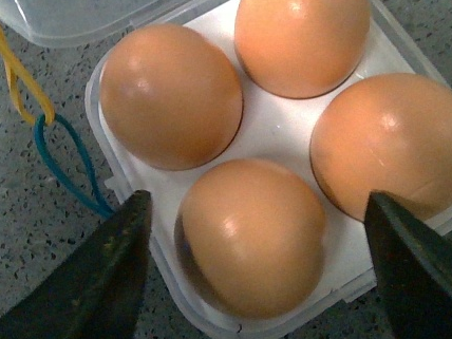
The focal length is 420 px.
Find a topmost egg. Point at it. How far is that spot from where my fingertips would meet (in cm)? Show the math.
Where the fingertips would meet: pixel (251, 204), depth ≈ 10.0 cm
Topmost egg: pixel (303, 15), depth ≈ 11.6 cm
Forward = object depth − fingertip depth = 11.6 − 10.0 = 1.6 cm
Right of the fingertips ≈ 1.6 cm
Down from the fingertips ≈ -4.9 cm
Distance = √(forward² + right² + down²) = √(1.6² + 1.6² + (-4.9)²) = 5.4 cm
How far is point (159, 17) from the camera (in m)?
0.146
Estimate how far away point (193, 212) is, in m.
0.110
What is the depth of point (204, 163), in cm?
13.0
